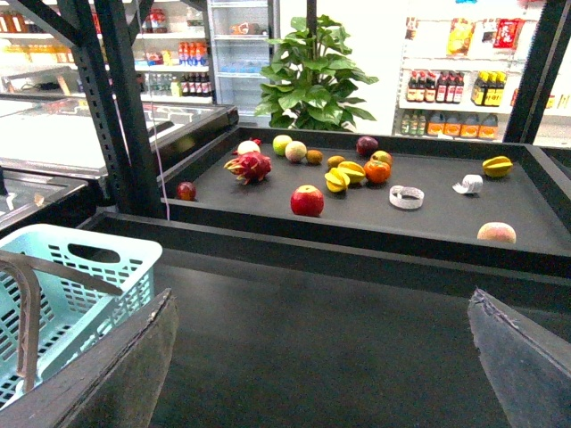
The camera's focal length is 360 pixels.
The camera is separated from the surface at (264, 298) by 0.735 m.
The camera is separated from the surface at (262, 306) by 0.715 m.
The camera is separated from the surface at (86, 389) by 0.063 m.
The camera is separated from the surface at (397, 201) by 1.052 m.
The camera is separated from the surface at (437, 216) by 0.995 m.
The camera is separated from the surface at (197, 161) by 1.254 m.
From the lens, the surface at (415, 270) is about 0.726 m away.
